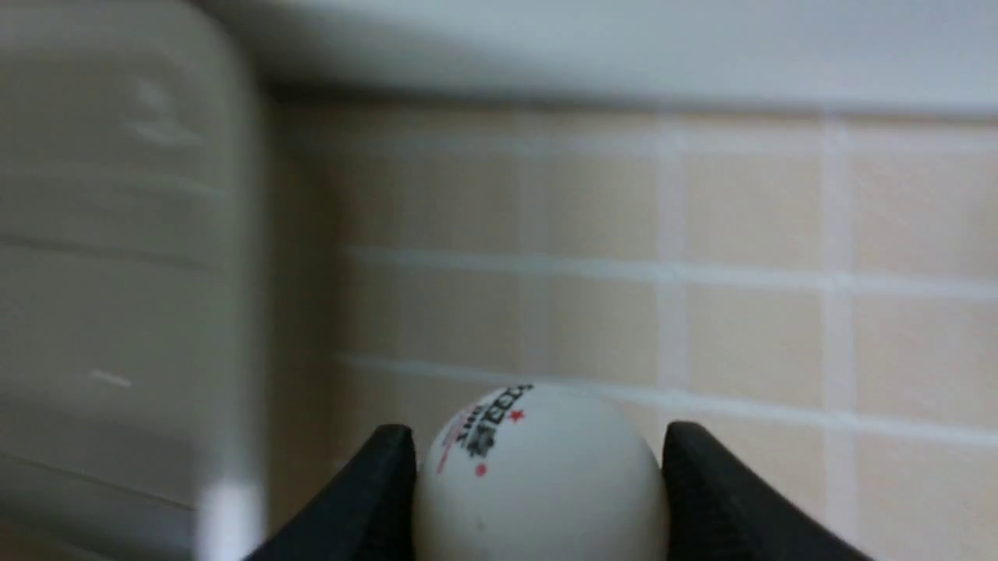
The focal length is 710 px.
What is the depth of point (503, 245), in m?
0.252
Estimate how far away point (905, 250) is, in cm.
20.6
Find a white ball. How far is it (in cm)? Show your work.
Location: (542, 488)
Edge pixels: (420, 472), (659, 472)
Size in pixels = 659 - 420 = 239 px
Physical size ≈ 3.4 cm
Depth = focal length * physical size / size in pixels = 710 * 3.4 / 239 = 10.1 cm
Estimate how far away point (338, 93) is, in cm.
26.8
